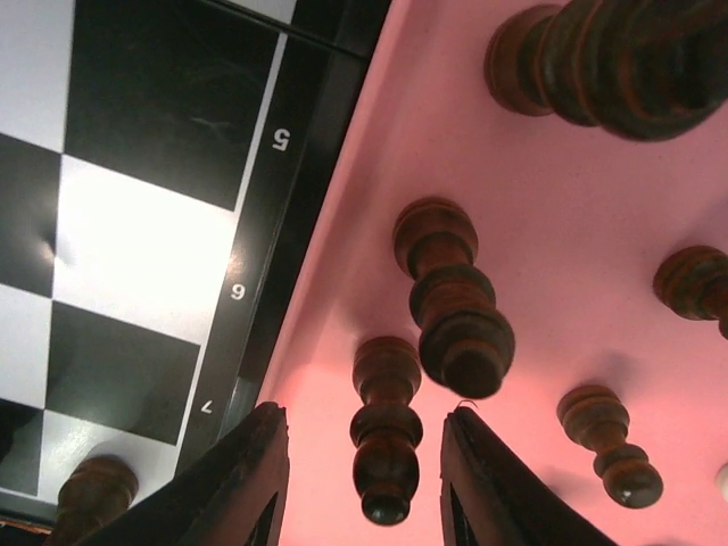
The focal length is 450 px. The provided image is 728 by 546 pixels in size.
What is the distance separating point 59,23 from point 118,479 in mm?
100

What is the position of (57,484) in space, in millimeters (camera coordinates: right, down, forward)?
(-80, 55, 115)

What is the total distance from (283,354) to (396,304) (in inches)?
1.12

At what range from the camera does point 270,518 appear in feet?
0.263

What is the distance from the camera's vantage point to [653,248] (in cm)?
9.7

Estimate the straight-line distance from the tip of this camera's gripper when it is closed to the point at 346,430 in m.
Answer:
0.029

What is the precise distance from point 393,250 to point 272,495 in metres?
0.054

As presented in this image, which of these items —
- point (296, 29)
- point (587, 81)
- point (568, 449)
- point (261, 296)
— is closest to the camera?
point (587, 81)

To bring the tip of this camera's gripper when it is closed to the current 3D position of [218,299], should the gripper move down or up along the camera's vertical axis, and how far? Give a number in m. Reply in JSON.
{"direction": "up", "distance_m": 0.028}

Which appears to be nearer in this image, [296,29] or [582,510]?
[296,29]

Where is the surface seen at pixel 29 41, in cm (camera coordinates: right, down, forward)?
(-5.4, -3.7, 7.1)

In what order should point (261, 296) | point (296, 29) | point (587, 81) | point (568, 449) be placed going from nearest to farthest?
point (587, 81)
point (296, 29)
point (261, 296)
point (568, 449)

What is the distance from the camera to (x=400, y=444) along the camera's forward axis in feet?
0.265

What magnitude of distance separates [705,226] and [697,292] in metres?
0.015

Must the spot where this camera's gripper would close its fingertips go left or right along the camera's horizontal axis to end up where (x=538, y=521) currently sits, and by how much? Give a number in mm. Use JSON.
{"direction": "right", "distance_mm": 20}

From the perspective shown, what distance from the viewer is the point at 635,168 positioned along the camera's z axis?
3.55 inches

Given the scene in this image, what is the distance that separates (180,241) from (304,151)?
1.19 inches

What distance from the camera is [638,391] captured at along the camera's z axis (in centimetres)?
11.4

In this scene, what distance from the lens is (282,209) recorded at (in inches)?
3.26

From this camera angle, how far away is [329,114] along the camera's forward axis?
76mm

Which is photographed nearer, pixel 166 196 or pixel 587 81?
pixel 587 81

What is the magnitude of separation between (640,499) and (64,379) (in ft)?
0.424

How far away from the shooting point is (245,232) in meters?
0.085

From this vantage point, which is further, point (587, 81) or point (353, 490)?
point (353, 490)

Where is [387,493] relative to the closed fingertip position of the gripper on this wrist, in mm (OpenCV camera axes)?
(3, 3, -21)

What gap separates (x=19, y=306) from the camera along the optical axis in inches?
3.64

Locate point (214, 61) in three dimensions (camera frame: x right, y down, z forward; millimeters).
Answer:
(-25, -34, 72)
